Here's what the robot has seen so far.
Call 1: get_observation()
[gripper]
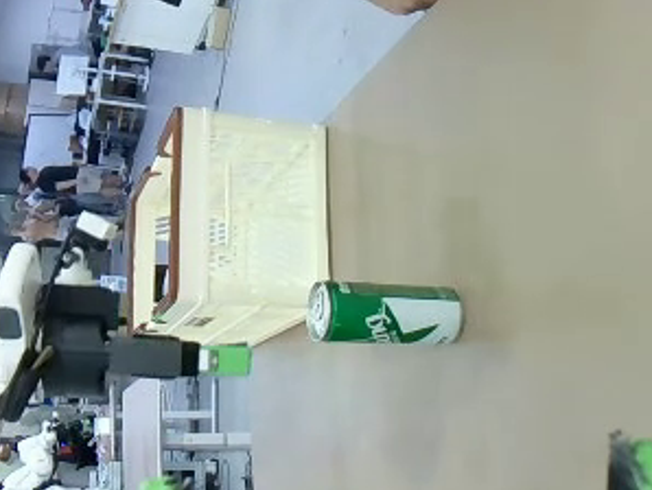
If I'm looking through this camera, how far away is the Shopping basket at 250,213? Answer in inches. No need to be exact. The depth is 35 inches.
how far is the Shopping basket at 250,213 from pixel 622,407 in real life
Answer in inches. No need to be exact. approx 20 inches
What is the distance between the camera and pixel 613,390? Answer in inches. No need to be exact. The camera is 20 inches from pixel 613,390.
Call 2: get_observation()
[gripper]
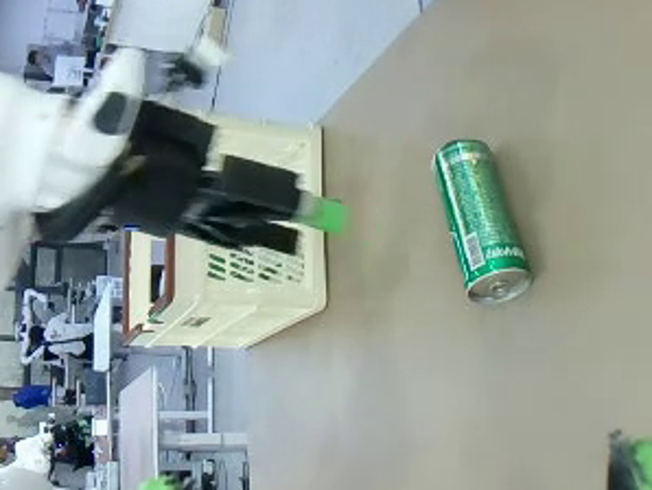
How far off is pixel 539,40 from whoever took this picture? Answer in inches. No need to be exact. It's 24 inches away.
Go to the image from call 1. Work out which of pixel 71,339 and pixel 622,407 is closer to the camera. Pixel 622,407 sits closer.
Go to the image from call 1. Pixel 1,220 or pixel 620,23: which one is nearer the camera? Pixel 620,23 is nearer the lens.
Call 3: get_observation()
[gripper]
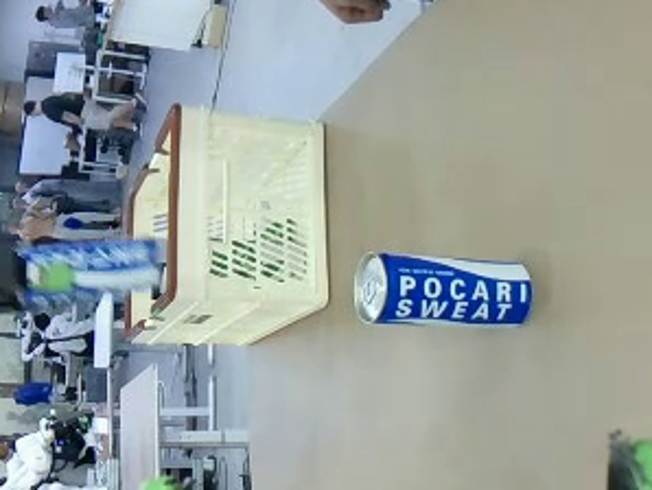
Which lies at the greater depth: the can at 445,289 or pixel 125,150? Pixel 125,150 is deeper.
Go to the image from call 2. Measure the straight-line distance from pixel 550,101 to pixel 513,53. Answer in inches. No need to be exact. About 3 inches apart.
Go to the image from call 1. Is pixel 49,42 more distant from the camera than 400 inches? No
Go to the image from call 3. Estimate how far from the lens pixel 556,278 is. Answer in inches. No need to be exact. 23 inches or so.
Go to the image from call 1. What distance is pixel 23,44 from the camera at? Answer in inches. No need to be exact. 204 inches, roughly.
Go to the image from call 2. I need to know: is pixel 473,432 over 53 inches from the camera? No
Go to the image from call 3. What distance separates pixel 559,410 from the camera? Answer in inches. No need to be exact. Its depth is about 23 inches.
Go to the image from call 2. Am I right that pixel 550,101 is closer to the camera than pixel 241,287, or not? Yes
